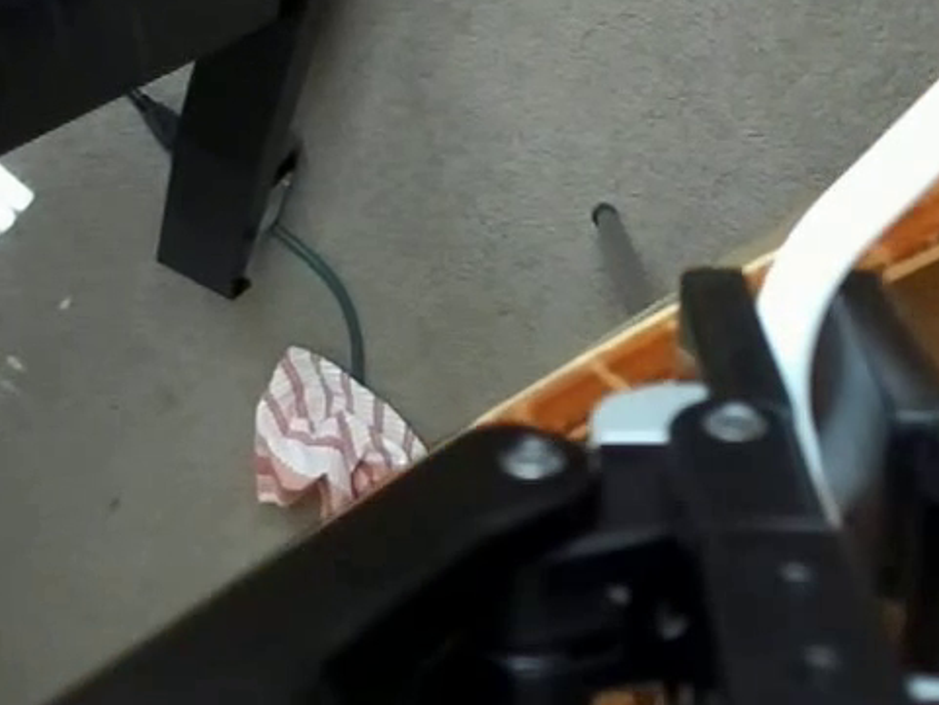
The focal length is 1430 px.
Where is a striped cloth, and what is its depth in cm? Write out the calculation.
Location: (338, 444)
Endpoints: (276, 503), (365, 389)
Size in pixels = √((365 − 276)² + (503 − 389)²) = 145 px
True size ≈ 13.2 cm
Depth = focal length × true size / size in pixels = 1430 × 13.2 / 145 = 130.2 cm
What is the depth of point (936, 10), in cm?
97.9
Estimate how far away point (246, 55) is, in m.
1.060
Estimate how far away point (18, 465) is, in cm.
144.7
